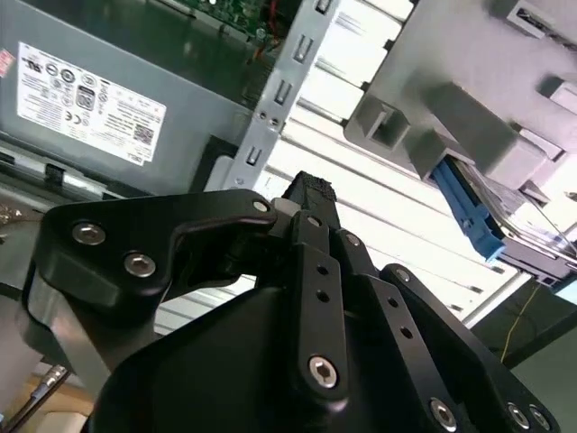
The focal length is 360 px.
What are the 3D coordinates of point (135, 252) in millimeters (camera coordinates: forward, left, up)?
(75, 32, -8)

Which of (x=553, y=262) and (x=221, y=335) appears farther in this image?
(x=553, y=262)

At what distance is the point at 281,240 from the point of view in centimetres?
11.3

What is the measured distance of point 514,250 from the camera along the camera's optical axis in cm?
23.8

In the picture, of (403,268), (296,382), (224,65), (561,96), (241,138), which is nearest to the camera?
(296,382)

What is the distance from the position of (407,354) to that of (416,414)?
1.4 centimetres

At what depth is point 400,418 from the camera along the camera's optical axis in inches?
2.68

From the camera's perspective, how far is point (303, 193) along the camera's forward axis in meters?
0.147

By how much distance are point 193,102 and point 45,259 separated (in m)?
0.141

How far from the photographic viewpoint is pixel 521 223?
25.9 centimetres

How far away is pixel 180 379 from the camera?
6.0cm

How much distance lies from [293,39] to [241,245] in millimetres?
103

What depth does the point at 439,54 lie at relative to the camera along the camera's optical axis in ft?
1.017

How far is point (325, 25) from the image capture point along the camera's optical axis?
0.506 feet

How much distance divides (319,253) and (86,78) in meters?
0.167

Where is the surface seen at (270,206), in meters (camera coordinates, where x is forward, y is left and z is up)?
(0.118, 0.006, 0.003)

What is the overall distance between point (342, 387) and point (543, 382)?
210.6 cm

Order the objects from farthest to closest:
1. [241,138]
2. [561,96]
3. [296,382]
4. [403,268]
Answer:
[561,96], [241,138], [403,268], [296,382]

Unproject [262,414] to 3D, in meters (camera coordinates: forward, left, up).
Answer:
(0.061, 0.004, -0.035)

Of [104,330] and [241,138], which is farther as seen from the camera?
[241,138]

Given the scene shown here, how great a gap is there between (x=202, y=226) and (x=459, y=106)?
0.272 metres

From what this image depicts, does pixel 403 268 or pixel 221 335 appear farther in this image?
pixel 403 268

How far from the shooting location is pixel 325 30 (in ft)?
0.510
